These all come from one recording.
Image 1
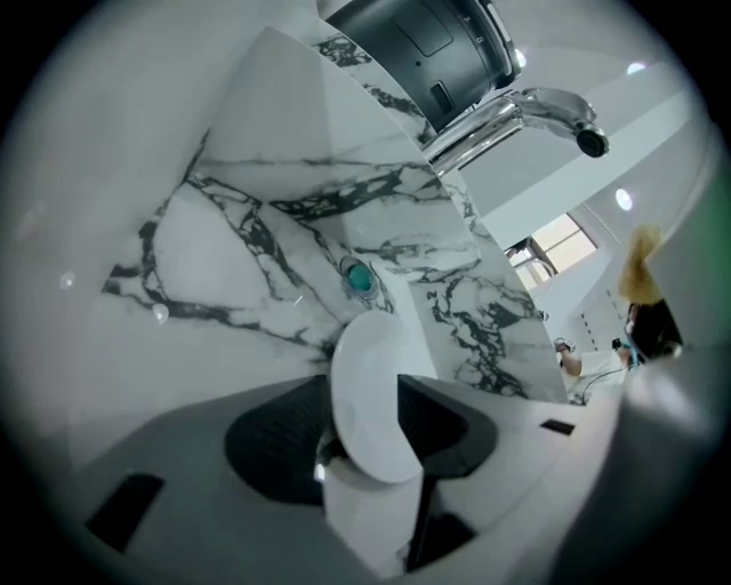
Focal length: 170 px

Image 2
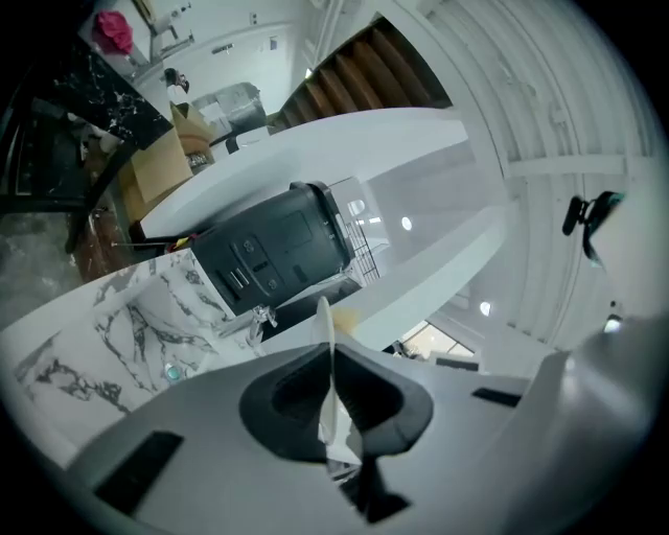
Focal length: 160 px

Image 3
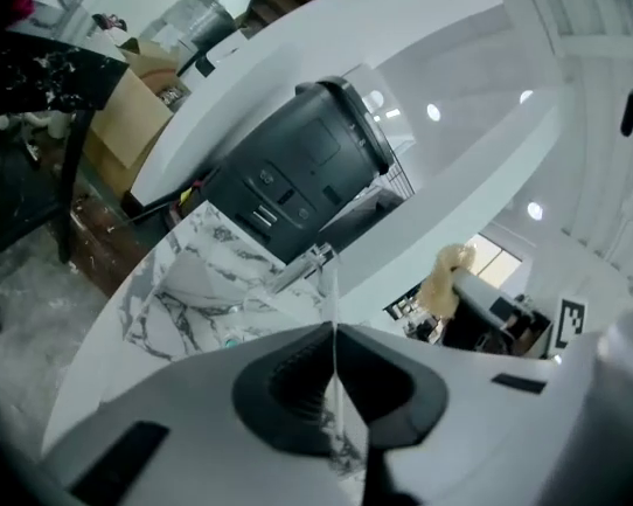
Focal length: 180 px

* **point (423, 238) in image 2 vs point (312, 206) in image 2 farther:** Point (423, 238) in image 2.
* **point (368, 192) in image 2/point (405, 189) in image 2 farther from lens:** Point (368, 192) in image 2.
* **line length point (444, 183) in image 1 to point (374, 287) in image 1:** 19.6 cm.
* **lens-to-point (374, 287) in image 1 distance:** 21.0 cm.
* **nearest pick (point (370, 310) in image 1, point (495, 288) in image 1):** Point (370, 310) in image 1.
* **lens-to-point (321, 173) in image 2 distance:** 121.5 cm.
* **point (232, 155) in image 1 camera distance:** 9.9 cm.
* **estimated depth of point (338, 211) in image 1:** 16.7 cm.
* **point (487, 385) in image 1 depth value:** 21.2 cm.
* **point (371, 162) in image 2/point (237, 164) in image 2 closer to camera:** Point (237, 164) in image 2.
